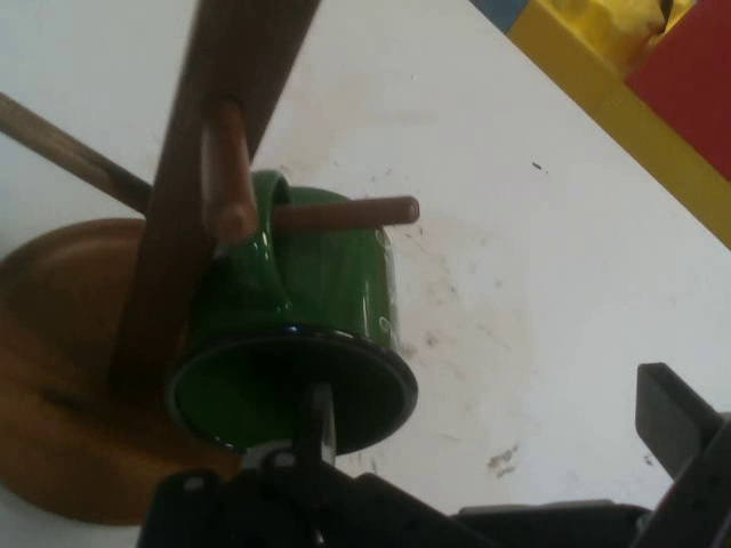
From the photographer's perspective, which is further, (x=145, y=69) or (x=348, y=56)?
(x=348, y=56)

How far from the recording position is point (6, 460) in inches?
11.71

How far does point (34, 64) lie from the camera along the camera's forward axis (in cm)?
41.2

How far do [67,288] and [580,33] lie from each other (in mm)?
722

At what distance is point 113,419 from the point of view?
1.032 feet

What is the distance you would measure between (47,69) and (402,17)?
28.1 centimetres

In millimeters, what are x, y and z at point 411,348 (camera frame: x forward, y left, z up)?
(417, -27, -46)

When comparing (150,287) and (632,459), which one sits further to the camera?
(632,459)

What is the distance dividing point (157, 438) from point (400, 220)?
6.78 inches

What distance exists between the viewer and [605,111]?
86.6cm

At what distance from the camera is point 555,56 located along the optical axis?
2.873 feet

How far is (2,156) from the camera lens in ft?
1.23

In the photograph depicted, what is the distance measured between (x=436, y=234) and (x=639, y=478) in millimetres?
200

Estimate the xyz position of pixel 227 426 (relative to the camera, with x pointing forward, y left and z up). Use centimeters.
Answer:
(27.1, 5.4, -6.0)

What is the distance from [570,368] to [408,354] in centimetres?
11.8

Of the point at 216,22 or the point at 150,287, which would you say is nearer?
the point at 216,22

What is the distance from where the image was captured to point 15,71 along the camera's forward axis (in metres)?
0.40

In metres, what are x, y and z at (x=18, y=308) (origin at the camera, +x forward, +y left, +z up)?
(0.313, 0.156, -0.016)

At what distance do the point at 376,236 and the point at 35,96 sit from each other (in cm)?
25.8

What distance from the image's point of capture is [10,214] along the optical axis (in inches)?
14.26

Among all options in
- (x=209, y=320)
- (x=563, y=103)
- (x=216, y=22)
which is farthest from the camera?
(x=563, y=103)

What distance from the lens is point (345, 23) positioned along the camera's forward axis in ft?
1.76

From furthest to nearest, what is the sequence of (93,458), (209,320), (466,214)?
(466,214)
(93,458)
(209,320)
